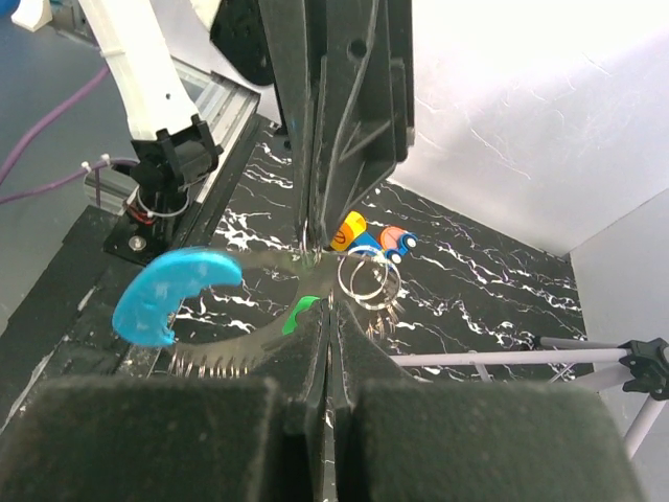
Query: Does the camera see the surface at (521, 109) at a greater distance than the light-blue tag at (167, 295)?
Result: Yep.
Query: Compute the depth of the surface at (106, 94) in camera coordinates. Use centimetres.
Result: 63.1
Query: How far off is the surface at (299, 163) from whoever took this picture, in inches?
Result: 6.5
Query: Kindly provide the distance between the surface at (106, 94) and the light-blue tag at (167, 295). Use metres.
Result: 0.592
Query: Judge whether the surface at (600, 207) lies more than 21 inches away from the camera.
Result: Yep.
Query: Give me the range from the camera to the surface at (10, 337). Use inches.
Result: 16.5
